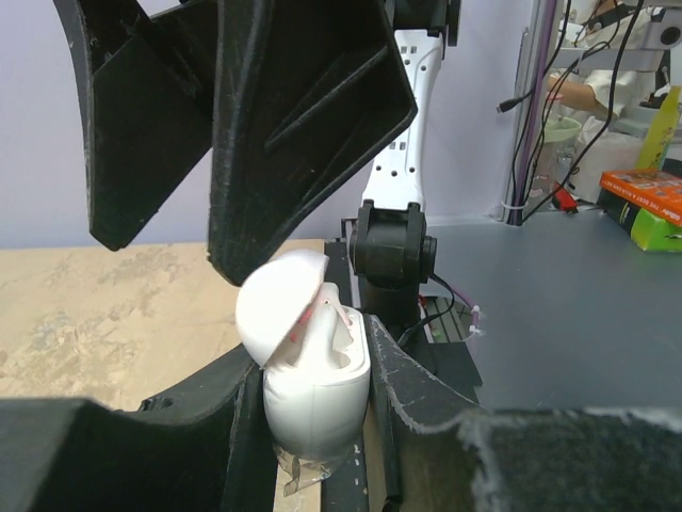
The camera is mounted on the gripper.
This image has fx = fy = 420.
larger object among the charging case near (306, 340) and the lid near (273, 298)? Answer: The charging case is bigger in reality.
